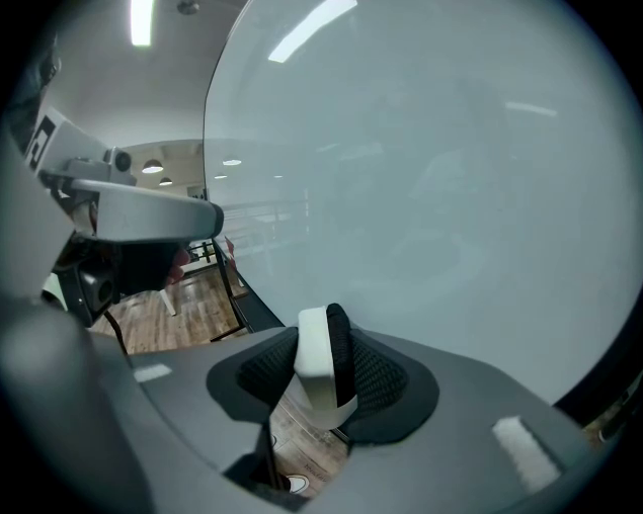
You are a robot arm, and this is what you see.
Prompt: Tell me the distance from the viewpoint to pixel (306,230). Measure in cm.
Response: Roughly 14.2 centimeters from the viewpoint.

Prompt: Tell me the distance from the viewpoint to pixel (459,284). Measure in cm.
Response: Roughly 6.1 centimeters from the viewpoint.

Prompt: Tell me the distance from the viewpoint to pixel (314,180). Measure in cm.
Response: Roughly 11.6 centimeters from the viewpoint.

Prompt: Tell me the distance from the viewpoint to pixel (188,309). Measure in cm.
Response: Roughly 150.8 centimeters from the viewpoint.

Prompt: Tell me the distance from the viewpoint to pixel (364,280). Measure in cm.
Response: Roughly 10.8 centimeters from the viewpoint.

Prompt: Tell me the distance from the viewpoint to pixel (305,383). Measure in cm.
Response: Roughly 8.9 centimeters from the viewpoint.

